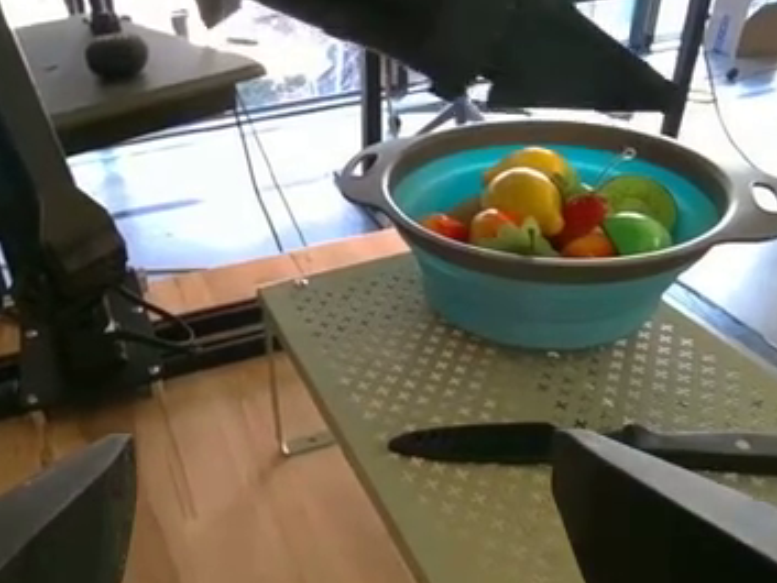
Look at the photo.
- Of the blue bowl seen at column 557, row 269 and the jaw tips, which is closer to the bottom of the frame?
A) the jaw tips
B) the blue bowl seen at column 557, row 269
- A)
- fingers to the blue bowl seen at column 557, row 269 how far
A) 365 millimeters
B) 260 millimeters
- B)
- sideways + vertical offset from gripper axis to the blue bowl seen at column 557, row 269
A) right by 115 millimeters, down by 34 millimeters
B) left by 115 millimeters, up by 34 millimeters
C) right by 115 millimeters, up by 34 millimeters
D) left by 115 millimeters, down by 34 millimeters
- A)
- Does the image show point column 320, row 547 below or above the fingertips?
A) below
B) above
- A)
